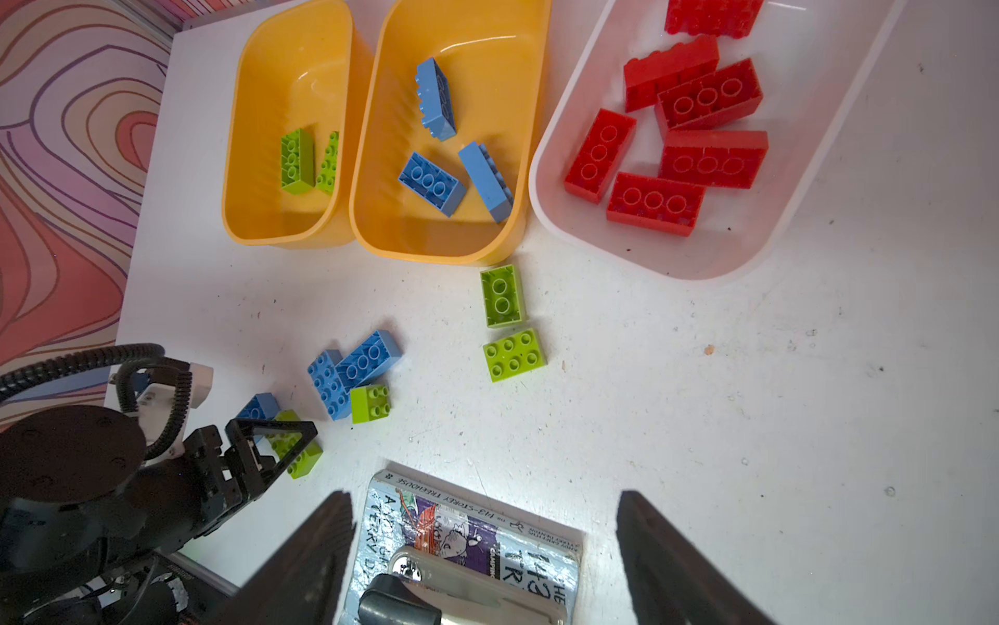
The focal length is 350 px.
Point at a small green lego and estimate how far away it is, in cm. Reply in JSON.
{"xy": [501, 280], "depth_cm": 31.2}
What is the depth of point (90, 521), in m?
0.187
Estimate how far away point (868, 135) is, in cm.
24.6
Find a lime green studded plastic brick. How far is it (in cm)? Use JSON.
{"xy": [515, 354], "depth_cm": 30.0}
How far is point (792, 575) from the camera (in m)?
0.236
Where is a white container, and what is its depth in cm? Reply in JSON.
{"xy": [813, 44], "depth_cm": 25.8}
